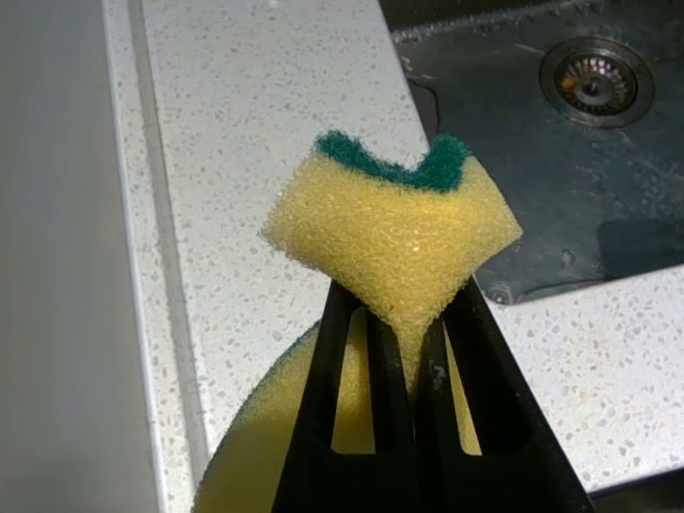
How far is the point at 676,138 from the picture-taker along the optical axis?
2.163ft

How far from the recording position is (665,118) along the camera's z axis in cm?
67.1

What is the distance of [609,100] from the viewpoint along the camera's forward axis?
0.68m

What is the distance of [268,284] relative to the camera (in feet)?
1.17

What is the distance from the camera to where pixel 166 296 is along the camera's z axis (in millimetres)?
313

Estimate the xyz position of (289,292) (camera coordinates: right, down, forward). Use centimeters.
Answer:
(-2.6, 1.9, 35.3)

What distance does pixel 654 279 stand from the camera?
0.35m

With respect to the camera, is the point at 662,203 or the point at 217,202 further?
the point at 662,203

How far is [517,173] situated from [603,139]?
9.5 centimetres

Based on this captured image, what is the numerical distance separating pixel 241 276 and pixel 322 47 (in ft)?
0.53

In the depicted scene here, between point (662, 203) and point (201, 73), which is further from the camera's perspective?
point (662, 203)

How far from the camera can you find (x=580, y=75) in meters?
0.69

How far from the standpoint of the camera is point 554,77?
69.4 centimetres

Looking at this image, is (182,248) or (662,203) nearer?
(182,248)

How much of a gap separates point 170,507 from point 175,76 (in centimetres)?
25.9

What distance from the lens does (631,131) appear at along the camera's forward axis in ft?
2.18

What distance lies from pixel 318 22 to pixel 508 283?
283 mm

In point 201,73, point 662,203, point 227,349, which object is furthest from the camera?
point 662,203

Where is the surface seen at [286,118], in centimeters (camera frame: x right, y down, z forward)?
(-3.2, -8.2, 40.3)

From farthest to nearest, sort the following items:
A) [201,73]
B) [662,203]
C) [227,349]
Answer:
[662,203], [201,73], [227,349]

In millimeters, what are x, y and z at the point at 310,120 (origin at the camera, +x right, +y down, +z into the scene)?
(-17, -80, 402)

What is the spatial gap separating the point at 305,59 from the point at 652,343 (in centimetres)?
25.8

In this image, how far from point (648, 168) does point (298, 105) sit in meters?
0.40
